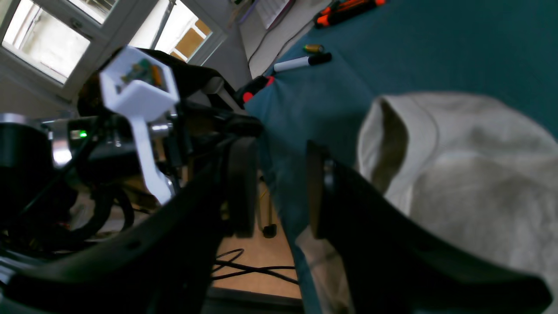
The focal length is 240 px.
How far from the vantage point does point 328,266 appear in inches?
7.89
